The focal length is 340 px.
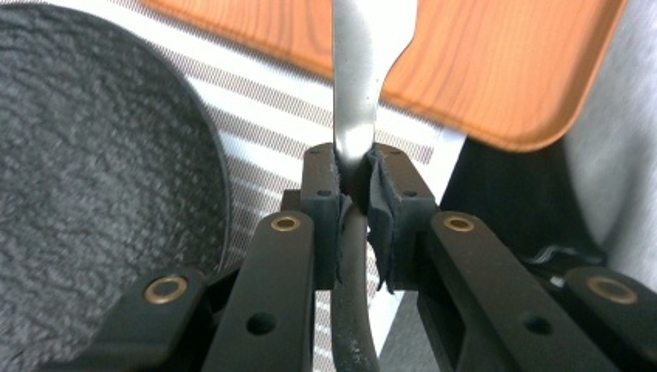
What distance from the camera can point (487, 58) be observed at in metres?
0.190

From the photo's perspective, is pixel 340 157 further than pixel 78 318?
No

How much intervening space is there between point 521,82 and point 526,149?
0.130 ft

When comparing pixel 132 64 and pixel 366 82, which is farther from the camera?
pixel 132 64

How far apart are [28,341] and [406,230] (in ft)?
0.740

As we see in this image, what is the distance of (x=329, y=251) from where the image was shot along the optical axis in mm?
86

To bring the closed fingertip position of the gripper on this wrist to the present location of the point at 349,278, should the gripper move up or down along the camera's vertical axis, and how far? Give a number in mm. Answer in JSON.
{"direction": "down", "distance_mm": 26}

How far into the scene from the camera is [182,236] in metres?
0.185

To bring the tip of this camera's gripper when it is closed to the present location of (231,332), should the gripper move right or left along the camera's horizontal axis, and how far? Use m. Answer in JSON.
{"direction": "left", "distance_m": 0.025}

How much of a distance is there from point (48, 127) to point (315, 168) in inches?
6.98

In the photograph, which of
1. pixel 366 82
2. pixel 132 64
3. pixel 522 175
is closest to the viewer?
pixel 366 82

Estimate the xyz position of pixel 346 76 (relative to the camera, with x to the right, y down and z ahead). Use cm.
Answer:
(0.5, -3.1, 9.6)

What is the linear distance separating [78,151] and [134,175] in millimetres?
34

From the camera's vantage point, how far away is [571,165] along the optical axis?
0.688 feet

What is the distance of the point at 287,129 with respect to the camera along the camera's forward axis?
7.65 inches

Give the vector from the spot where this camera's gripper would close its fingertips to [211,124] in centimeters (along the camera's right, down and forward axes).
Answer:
(-6.9, -3.3, 5.8)

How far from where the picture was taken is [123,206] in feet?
0.613

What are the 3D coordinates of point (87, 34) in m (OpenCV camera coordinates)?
(-0.126, -0.079, 0.174)

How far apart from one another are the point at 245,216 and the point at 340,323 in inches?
4.39

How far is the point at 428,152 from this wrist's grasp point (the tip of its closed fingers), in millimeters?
97

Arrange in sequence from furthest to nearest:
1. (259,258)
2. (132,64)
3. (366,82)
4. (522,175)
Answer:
1. (522,175)
2. (132,64)
3. (366,82)
4. (259,258)

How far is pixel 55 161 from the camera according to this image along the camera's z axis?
0.186m

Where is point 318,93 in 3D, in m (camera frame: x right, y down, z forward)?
(-0.006, -0.053, 0.193)

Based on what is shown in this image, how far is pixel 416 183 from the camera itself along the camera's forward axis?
0.286ft

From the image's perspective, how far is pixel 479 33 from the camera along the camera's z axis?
0.189 m

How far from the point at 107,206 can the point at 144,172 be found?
0.095ft
